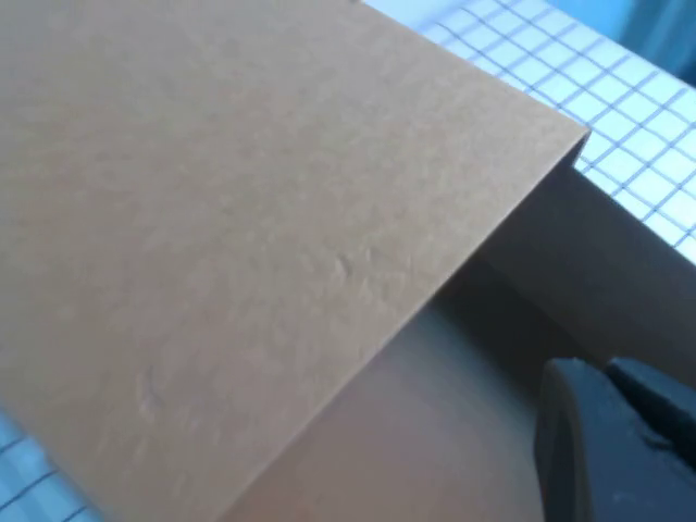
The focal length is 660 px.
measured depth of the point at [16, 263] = 28 cm.
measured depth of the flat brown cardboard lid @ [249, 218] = 29 cm.
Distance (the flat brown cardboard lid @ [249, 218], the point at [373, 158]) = 7 cm.
